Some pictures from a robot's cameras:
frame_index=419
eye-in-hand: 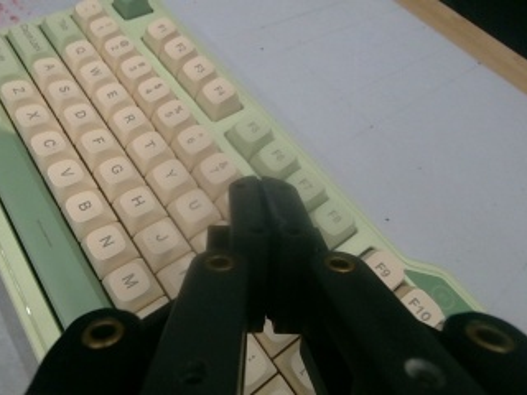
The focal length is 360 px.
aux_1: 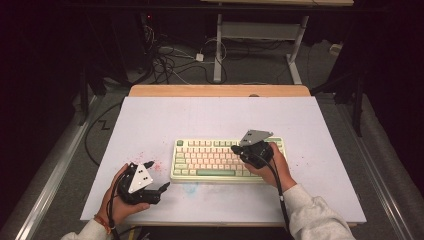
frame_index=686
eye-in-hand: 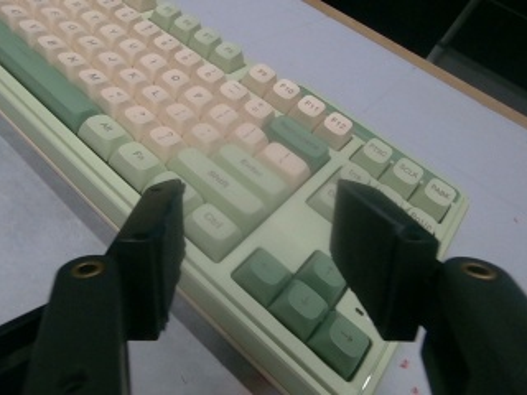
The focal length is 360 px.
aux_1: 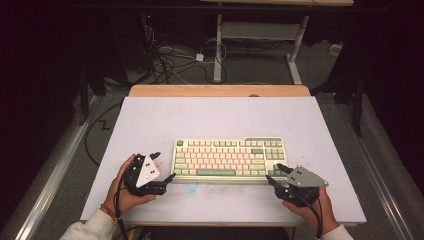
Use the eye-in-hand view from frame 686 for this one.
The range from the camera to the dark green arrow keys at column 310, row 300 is 139 mm.
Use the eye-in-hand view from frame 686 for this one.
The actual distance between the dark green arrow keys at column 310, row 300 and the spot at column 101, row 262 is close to 89 mm.
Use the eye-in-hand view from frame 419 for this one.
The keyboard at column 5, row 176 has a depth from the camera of 140 mm.
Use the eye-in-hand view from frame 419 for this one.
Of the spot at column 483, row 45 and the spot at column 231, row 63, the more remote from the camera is the spot at column 483, row 45.
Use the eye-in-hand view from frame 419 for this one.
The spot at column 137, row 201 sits 146 mm from the camera.
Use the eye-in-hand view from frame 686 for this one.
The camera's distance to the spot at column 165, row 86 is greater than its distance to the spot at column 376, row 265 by 117 mm.
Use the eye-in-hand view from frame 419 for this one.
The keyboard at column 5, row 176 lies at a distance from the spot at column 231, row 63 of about 167 mm.
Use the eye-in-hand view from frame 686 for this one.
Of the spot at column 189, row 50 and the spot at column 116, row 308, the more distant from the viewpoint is the spot at column 189, row 50.
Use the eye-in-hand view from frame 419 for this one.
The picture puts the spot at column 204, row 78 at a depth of 184 mm.
